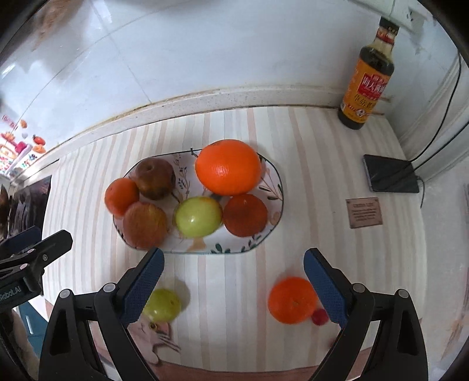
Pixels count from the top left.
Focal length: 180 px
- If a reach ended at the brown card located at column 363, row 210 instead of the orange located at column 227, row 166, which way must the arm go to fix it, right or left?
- Left.
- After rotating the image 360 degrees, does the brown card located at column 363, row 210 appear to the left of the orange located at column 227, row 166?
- No.
